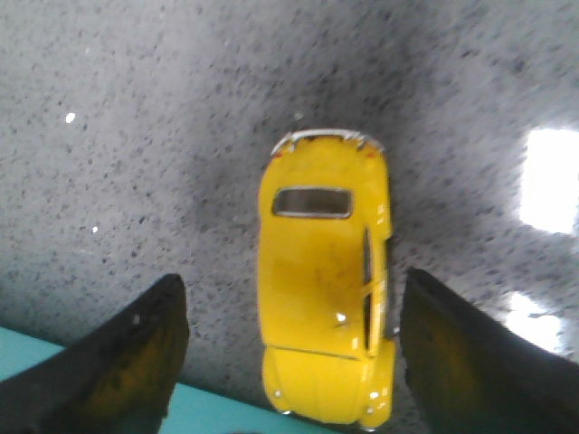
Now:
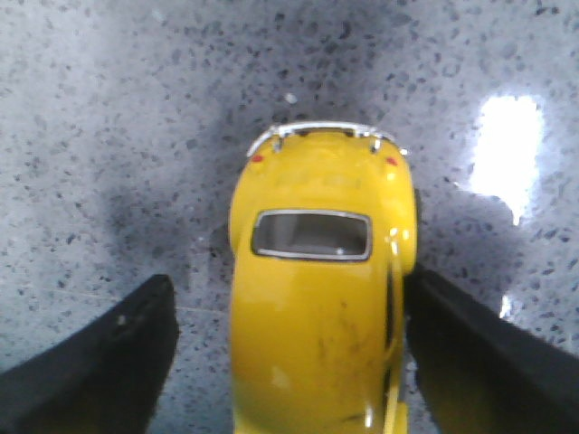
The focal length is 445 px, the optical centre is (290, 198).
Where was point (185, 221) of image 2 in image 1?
[224, 204]
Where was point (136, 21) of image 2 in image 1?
[192, 64]
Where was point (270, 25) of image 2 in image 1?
[282, 66]
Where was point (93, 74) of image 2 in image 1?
[162, 102]
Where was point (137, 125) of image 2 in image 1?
[191, 136]
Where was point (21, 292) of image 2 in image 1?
[104, 260]
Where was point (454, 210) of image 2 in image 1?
[414, 192]
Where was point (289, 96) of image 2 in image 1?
[296, 114]
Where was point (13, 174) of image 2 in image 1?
[103, 173]
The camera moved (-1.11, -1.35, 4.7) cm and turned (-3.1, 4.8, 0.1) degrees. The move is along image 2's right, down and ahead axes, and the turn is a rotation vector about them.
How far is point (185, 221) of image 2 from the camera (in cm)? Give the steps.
Same point in image 1: (224, 204)
Lens distortion: small
With the camera's turn undone = (224, 204) rotated by (3.1, -4.8, -0.1) degrees = (185, 180)
Disparity in y = 180 - 221 = -41 px
Pixels from centre = 180 - 198 = -18 px
Depth = (focal length * move down - pixels from centre * move ahead) / disparity = (445 * (-1.35) - (-18) * 4.7) / (-41) = (-600.75 - (-84.6)) / (-41) = -516.15 / (-41) = 12.6 cm
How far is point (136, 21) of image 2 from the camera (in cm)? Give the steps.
Same point in image 1: (192, 64)
Lens distortion: small
With the camera's turn undone = (192, 64) rotated by (3.1, -4.8, -0.1) degrees = (150, 34)
Disparity in x = 150 - 136 = 14 px
Pixels from centre = 150 - 290 = -140 px
Depth = (focal length * move right - pixels from centre * move ahead) / disparity = (445 * (-1.11) - (-140) * 4.7) / 14 = (-493.95 - (-658)) / 14 = 164.05 / 14 = 11.7 cm
